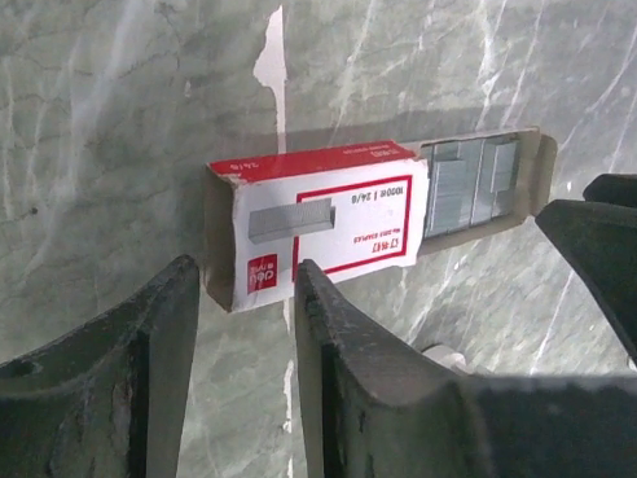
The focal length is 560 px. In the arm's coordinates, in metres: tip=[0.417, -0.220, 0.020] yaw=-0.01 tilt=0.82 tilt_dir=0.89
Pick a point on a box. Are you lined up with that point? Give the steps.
Box: pixel (359, 207)
Spot straight below the gripper: (245, 267)
Offset right in the image ≈ 0.037 m
Offset up in the image ≈ 0.011 m
Image right, in the arm's axes = (cos(yaw), sin(yaw)) = (cos(-0.01), sin(-0.01)) = (1.000, -0.010)
Image up, in the arm's axes = (-sin(yaw), cos(yaw)) = (0.010, 1.000)
Move = offset right * image right + offset up * image up = 0.037 * (1.000, -0.010) + 0.011 * (0.010, 1.000) = (0.037, 0.011) m
Target = tip + move = (0.417, -0.220) + (0.037, 0.011) = (0.454, -0.209) m
Distance to move = sqrt(0.037^2 + 0.011^2) = 0.039 m
Lined up (within 0.02 m)? 0.039 >= 0.02, so no
